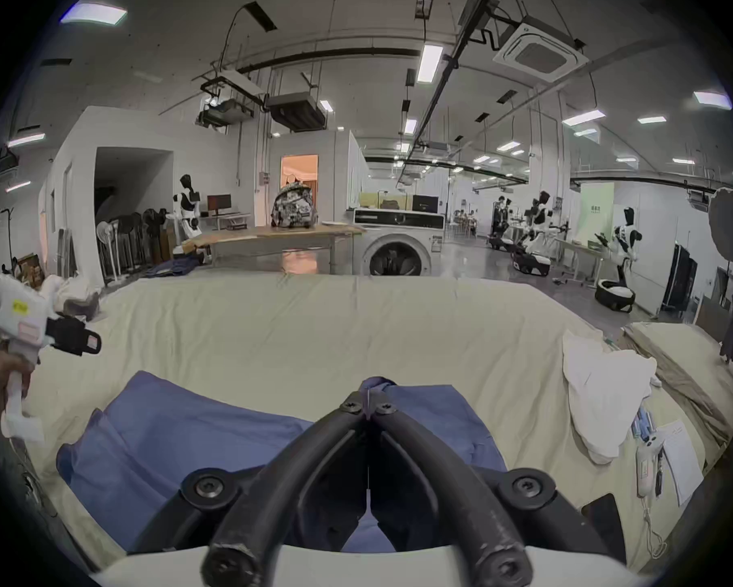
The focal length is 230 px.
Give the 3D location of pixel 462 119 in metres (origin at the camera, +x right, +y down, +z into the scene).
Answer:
(3.469, -6.296, 6.292)

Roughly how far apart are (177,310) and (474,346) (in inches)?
33.72

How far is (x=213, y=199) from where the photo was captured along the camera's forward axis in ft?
14.16

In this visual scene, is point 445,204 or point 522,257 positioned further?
point 445,204

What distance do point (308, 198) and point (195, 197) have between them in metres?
3.13

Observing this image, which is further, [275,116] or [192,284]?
[275,116]

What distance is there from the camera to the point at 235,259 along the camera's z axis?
41.85 inches

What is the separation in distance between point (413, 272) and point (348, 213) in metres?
5.05

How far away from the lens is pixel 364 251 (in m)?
1.49

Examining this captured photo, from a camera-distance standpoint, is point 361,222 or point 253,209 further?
point 253,209

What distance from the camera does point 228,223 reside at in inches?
189.75

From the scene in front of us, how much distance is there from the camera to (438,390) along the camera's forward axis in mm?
351

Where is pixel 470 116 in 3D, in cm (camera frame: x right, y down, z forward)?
(378.5, -642.7, 614.7)

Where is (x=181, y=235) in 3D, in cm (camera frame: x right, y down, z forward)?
(-404.5, -125.8, 386.8)

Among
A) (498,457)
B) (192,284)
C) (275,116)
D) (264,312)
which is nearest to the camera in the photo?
(498,457)

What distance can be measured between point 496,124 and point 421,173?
329.7 cm

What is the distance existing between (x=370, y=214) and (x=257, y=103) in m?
5.59

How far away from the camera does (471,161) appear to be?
672.1cm

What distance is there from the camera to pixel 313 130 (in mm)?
5287

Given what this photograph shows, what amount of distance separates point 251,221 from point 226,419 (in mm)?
6247

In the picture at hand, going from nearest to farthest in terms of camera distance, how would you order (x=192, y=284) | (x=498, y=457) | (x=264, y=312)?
(x=498, y=457), (x=264, y=312), (x=192, y=284)

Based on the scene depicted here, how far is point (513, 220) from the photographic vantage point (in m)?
5.56

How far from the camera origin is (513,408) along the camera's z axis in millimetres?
311
